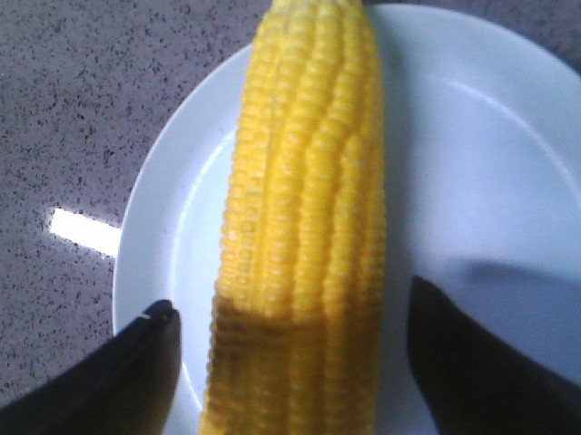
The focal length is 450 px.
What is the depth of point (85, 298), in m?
0.222
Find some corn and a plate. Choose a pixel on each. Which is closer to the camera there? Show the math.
Corn: at (297, 313), depth ≈ 11.2 cm
Plate: at (483, 111), depth ≈ 13.6 cm
Comparison: 11.2 < 13.6
Answer: corn
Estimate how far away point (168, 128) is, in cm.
17.9
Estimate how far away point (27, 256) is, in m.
0.247
